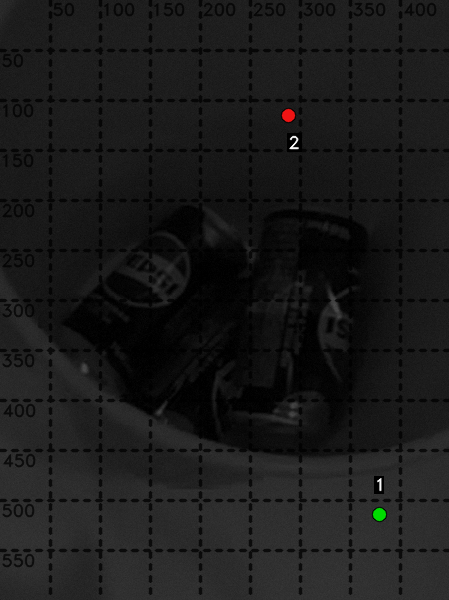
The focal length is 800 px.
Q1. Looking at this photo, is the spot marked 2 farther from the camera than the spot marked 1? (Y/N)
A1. N.

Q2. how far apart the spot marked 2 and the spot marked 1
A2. Best guess: 22.4 cm.

